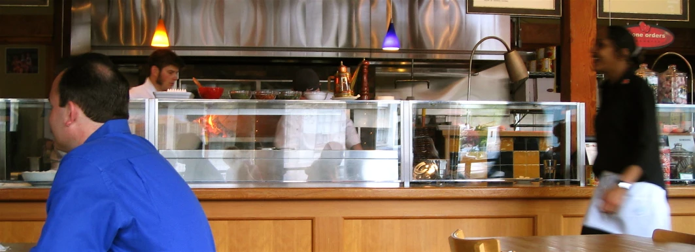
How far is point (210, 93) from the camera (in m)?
3.740
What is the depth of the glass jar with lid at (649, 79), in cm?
416.4
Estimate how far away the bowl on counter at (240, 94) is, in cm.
373.8
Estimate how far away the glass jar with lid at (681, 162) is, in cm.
398.0
